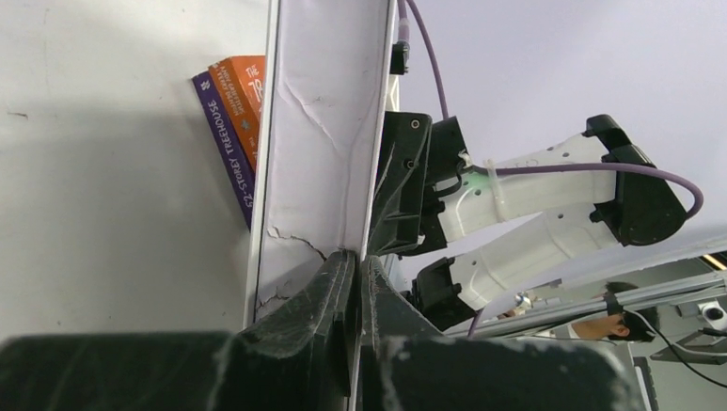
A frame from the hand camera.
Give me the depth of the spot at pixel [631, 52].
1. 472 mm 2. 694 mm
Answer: 2
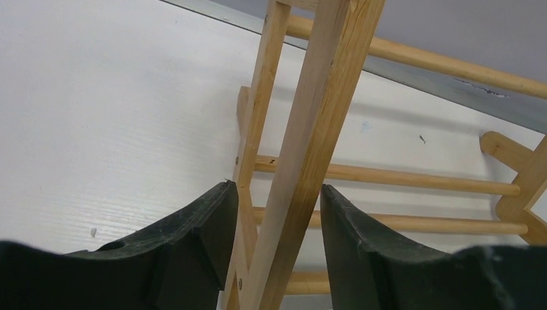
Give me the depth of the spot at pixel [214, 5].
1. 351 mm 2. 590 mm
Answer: 1
